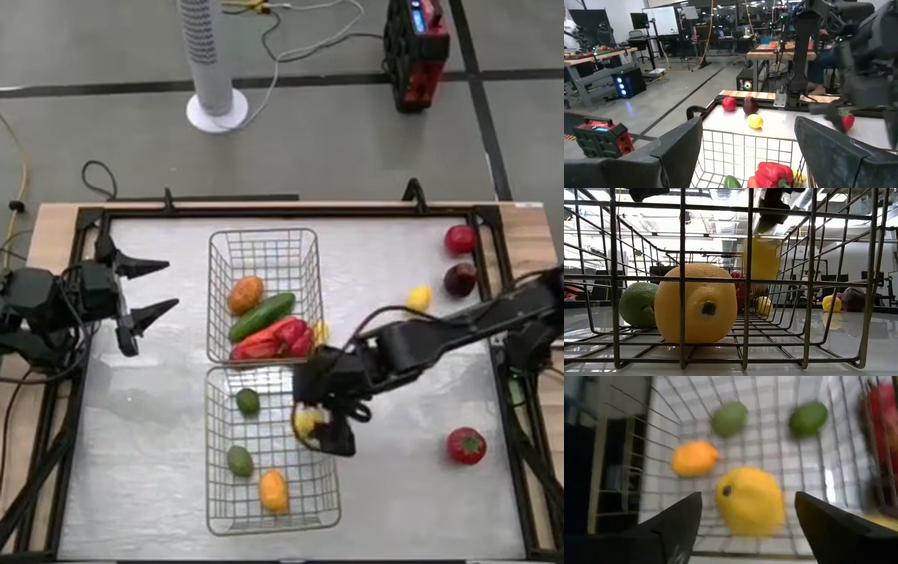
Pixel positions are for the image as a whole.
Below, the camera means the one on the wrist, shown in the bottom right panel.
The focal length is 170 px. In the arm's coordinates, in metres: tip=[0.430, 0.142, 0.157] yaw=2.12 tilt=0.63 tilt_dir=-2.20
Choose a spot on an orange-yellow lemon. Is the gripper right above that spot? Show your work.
Orange-yellow lemon: pixel (694, 457)
Where the gripper would land: (767, 504)
Offset right in the image: about -0.089 m
Offset up in the image: about 0.059 m
Image right, in the arm's axes = (cos(yaw), sin(yaw)) = (cos(2.12), sin(2.12)) = (-0.522, 0.853)
Image up, in the arm's axes = (-sin(yaw), cos(yaw)) = (-0.853, -0.522)
Move = offset right * image right + offset up * image up = -0.089 * (-0.522, 0.853) + 0.059 * (-0.853, -0.522) = (-0.004, -0.107) m
Target = tip + move = (0.430, 0.142) + (-0.004, -0.107) = (0.426, 0.035) m
Distance to move = sqrt((-0.004)^2 + (-0.107)^2) = 0.107 m
Lined up (within 0.02 m)? 0.107 >= 0.02, so no
